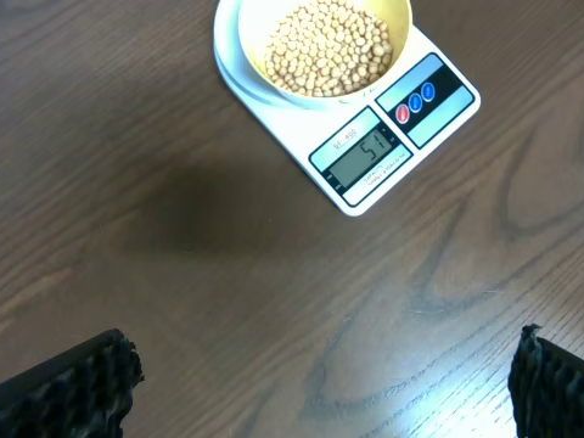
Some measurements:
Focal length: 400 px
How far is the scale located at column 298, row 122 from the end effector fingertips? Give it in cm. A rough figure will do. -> About 25 cm from the scale located at column 298, row 122.
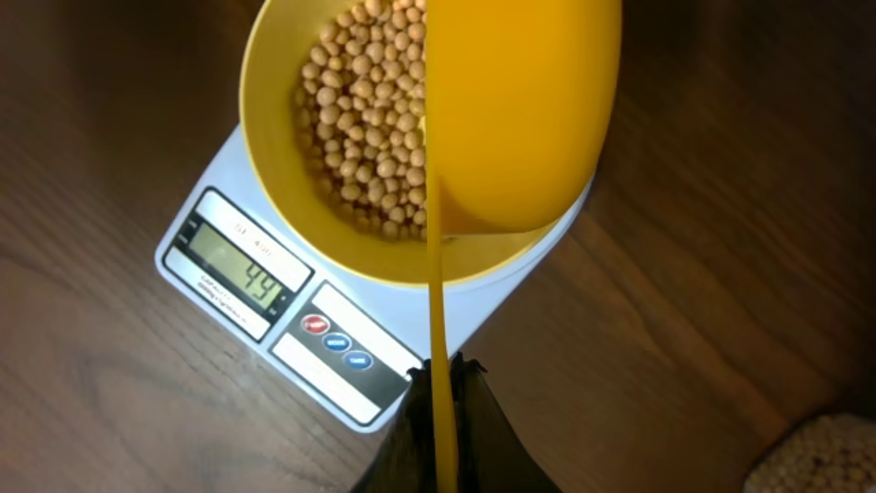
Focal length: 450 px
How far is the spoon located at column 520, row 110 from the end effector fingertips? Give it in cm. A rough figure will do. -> About 7 cm from the spoon located at column 520, row 110.
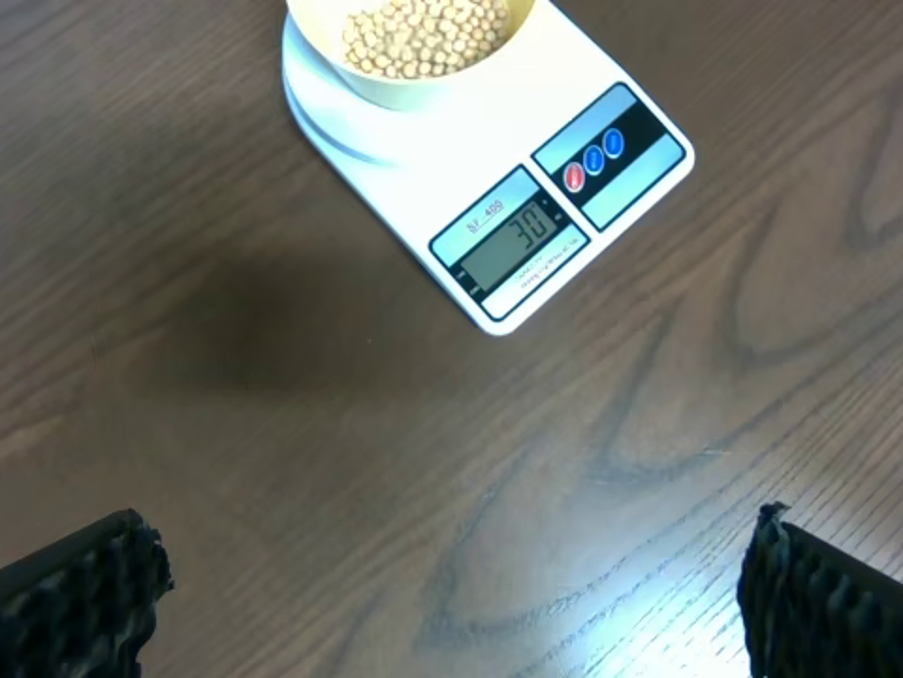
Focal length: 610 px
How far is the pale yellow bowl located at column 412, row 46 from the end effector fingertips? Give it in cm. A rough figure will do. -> About 27 cm from the pale yellow bowl located at column 412, row 46.
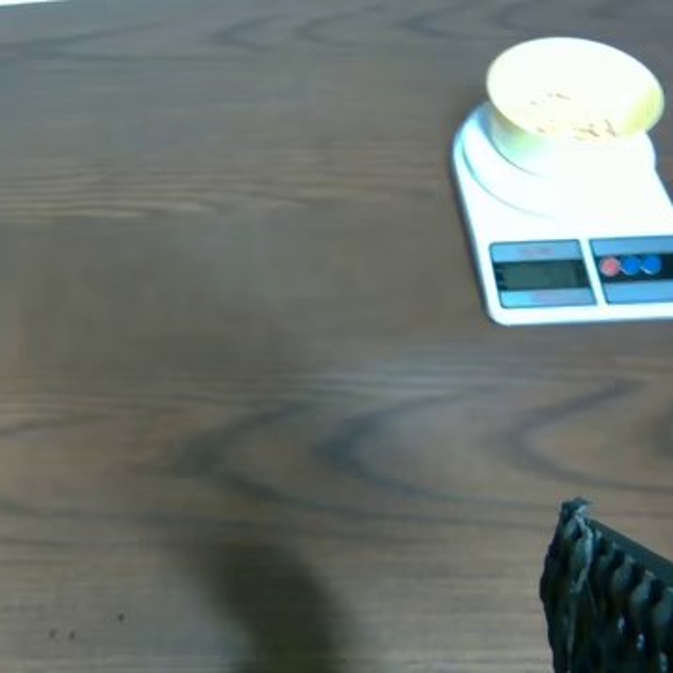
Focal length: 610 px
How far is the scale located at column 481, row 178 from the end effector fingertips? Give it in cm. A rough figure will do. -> About 44 cm from the scale located at column 481, row 178.
